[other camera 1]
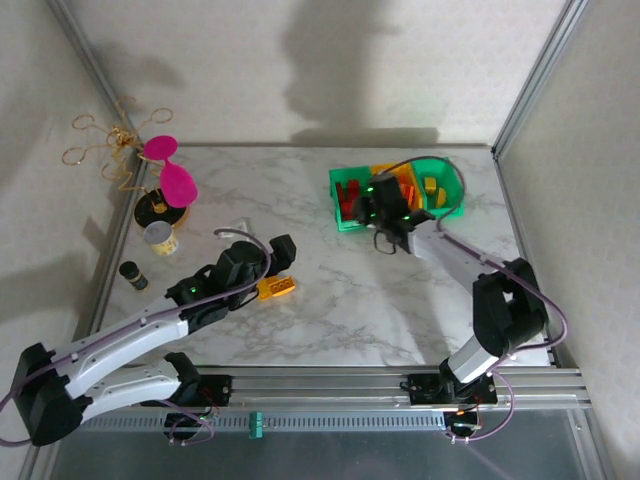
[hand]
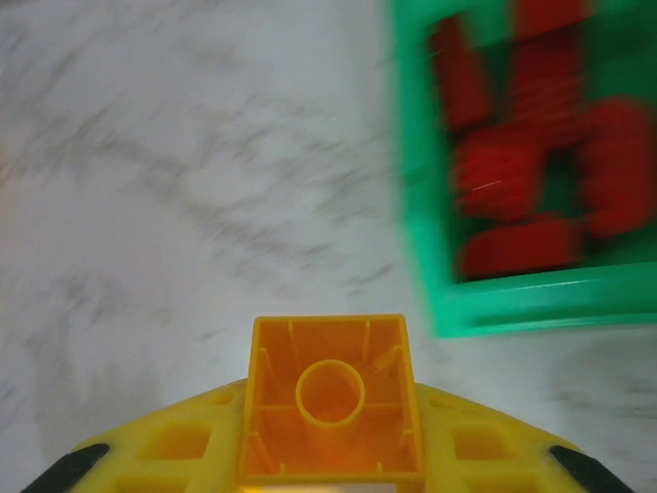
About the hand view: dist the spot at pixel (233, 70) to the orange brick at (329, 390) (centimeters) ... 30
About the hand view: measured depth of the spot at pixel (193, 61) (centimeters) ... 34
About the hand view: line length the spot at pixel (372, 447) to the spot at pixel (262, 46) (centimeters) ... 31
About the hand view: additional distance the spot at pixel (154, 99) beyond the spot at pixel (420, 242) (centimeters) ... 19
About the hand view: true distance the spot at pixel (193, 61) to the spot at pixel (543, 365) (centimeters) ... 33
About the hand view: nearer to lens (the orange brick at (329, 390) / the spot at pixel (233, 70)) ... orange brick at (329, 390)
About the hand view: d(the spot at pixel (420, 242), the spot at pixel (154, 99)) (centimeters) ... 29
